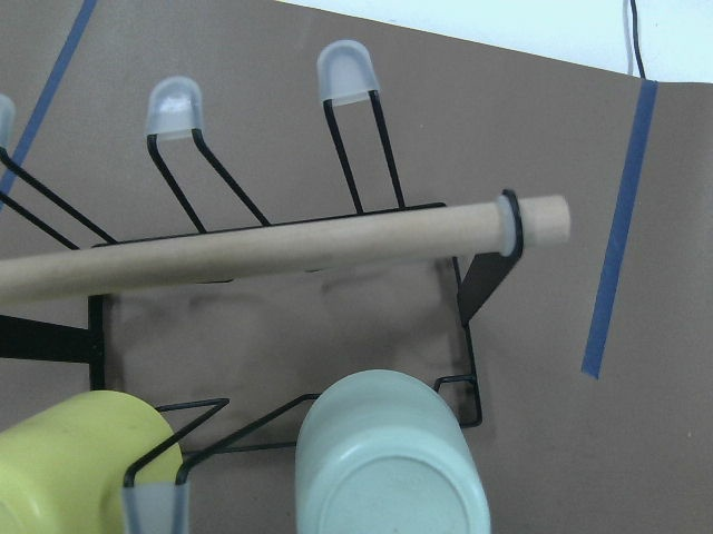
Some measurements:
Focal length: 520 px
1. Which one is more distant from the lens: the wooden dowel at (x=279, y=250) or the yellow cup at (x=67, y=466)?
The yellow cup.
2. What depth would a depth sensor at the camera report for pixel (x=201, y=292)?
33.0 centimeters.
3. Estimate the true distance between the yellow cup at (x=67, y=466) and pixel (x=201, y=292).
16.5 centimeters.
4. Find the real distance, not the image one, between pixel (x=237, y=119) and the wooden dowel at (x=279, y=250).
23.9 centimeters.
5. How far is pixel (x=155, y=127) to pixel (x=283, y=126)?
17.7 centimeters.
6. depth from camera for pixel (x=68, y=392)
32.5 centimeters.
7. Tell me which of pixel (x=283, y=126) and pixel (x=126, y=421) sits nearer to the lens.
Pixel (x=126, y=421).
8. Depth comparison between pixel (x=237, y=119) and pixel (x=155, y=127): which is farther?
Pixel (x=237, y=119).
